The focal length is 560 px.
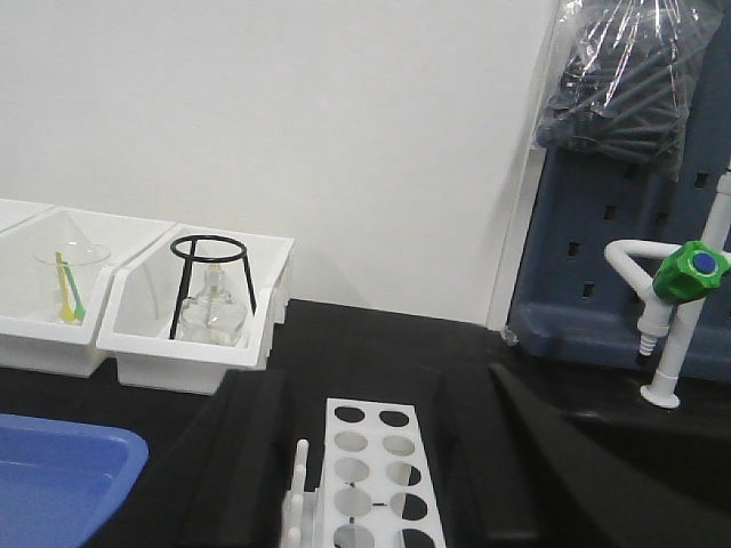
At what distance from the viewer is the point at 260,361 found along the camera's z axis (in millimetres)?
567

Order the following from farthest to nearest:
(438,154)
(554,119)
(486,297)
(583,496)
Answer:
(486,297) > (438,154) > (554,119) > (583,496)

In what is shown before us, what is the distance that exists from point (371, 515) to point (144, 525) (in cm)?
29.0

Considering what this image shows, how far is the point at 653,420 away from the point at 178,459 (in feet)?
2.253

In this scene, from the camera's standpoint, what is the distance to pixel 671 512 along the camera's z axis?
0.211 ft

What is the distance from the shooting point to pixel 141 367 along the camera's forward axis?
1.857 feet

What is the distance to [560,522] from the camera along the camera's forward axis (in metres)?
0.071

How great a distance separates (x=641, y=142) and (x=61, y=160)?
2.450 ft

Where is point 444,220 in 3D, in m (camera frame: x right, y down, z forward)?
(0.111, -0.055, 0.791)

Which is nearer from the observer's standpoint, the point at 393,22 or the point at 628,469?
the point at 628,469

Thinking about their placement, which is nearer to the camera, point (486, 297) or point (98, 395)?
point (98, 395)

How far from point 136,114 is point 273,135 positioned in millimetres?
184

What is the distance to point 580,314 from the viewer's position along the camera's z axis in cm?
78.4

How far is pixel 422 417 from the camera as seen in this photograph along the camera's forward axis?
23.53 inches

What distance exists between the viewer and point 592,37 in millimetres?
653

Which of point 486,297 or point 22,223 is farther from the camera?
point 486,297

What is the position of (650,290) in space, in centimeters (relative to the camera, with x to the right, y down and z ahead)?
(24.7, 2.6, 49.7)

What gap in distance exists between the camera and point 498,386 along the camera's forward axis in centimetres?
10.1

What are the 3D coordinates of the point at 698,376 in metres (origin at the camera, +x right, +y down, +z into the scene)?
(0.426, 0.148, 0.735)

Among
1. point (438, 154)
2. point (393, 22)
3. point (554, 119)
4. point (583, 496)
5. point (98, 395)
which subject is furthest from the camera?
point (438, 154)

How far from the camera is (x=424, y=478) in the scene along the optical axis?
36.7cm

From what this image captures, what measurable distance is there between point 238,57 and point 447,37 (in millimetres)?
267

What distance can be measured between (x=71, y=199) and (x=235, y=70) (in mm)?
301
